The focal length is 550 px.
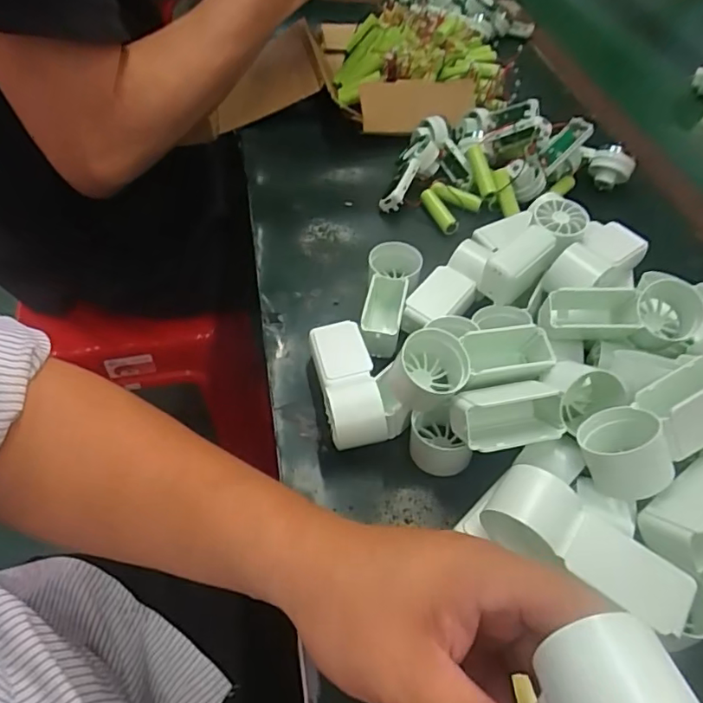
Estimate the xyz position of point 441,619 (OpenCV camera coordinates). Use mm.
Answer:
(32, 97, 200)

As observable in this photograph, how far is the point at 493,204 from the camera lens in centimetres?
50.2

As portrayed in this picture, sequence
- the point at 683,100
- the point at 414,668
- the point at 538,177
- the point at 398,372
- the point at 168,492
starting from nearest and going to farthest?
the point at 414,668 < the point at 168,492 < the point at 398,372 < the point at 538,177 < the point at 683,100

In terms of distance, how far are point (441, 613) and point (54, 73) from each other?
398mm

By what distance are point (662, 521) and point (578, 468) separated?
48 millimetres

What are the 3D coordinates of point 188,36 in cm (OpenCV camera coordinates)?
(-13.8, -26.6, 46.7)

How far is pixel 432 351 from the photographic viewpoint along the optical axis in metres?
0.335

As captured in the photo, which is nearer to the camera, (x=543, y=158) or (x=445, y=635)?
(x=445, y=635)

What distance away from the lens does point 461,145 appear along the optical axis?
530mm

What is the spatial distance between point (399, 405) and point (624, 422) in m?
0.122

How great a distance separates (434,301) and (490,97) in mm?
334

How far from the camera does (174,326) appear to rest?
29.80 inches

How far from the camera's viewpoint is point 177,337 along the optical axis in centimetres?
75.4

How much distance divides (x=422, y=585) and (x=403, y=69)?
1.841 ft

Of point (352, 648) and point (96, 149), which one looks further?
point (96, 149)

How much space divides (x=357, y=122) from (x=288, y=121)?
74 millimetres

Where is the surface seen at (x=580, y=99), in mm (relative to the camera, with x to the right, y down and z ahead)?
(288, -317, 697)

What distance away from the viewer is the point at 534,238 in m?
0.394

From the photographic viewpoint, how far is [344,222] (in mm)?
492

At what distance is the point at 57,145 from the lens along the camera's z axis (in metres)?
0.428

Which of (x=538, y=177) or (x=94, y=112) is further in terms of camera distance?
(x=538, y=177)

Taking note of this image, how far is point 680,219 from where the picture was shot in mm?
513

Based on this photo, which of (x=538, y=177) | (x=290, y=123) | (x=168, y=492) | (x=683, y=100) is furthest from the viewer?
(x=683, y=100)
